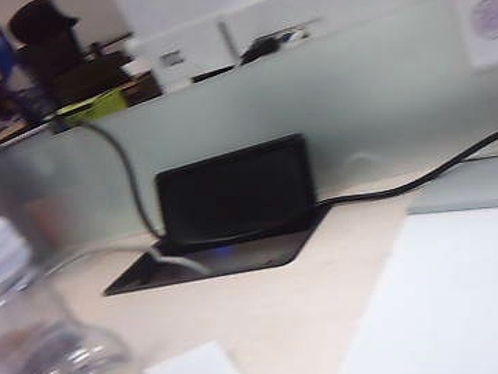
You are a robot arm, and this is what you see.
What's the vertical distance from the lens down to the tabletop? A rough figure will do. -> 25 centimeters.
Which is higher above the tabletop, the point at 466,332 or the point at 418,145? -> The point at 418,145.
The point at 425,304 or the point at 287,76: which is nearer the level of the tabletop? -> The point at 425,304.
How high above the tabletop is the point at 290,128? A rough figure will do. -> 8 centimeters.
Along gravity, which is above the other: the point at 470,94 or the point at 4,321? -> The point at 4,321.
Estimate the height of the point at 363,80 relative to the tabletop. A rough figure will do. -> 10 centimeters.
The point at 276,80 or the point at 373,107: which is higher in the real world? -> The point at 276,80.
